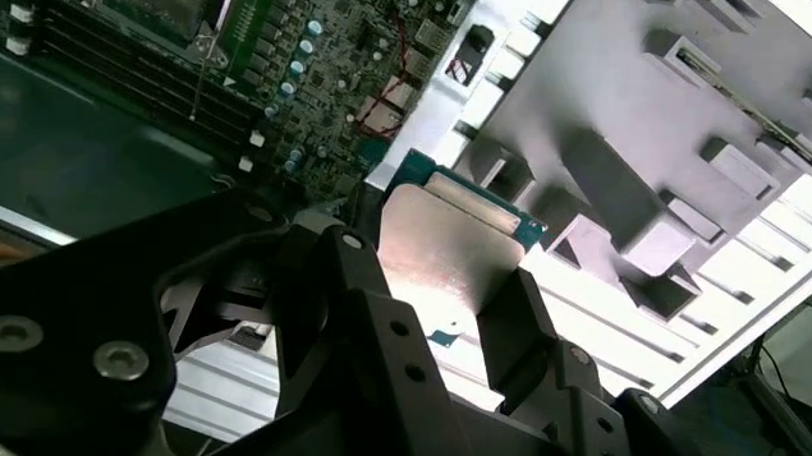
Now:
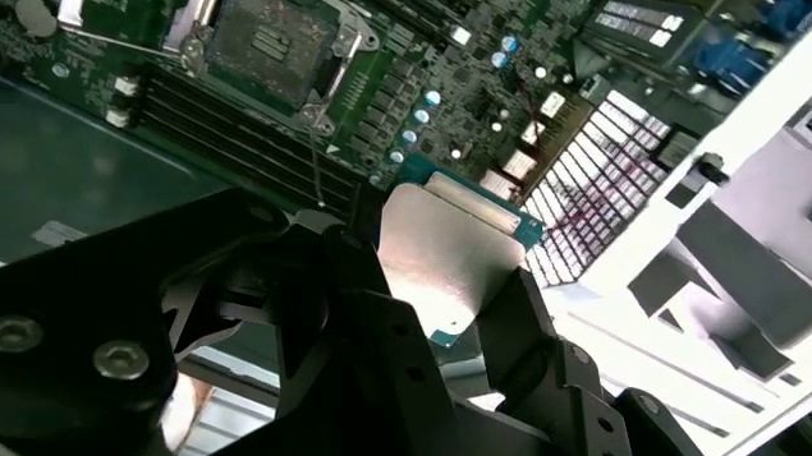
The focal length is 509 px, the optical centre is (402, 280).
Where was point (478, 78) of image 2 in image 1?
[359, 10]
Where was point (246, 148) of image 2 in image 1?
[146, 81]
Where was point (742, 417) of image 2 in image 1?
[665, 367]
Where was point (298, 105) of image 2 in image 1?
[190, 36]
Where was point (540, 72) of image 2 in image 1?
[412, 0]
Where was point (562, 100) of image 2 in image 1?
[433, 27]
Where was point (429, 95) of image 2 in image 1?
[310, 24]
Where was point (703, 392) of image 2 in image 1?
[623, 341]
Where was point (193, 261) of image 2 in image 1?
on the gripper
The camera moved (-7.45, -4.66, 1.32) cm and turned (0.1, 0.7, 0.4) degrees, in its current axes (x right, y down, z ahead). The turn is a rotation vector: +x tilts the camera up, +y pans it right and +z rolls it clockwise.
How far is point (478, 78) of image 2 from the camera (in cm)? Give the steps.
Same point in image 1: (359, 10)
Lens distortion: small
With the camera's turn undone = (359, 10) rotated by (-0.1, -0.7, -0.4) degrees = (351, 11)
Shift in x = 351 - 478 = -127 px
Pixels from centre = 351 - 402 = -51 px
Depth = (focal length * move right - pixels from centre * move ahead) / shift = (509 * (-7.45) - (-51) * 1.32) / (-127) = (-3792.05 - (-67.32)) / (-127) = -3724.73 / (-127) = 29.3 cm
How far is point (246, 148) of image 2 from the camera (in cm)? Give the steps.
Same point in image 1: (146, 81)
Lens distortion: small
With the camera's turn undone = (146, 81) rotated by (-0.1, -0.7, -0.4) degrees = (137, 83)
Shift in x = 137 - 246 = -109 px
Pixels from centre = 137 - 402 = -265 px
Depth = (focal length * move right - pixels from centre * move ahead) / shift = (509 * (-7.45) - (-265) * 1.32) / (-109) = (-3792.05 - (-349.8)) / (-109) = -3442.25 / (-109) = 31.6 cm
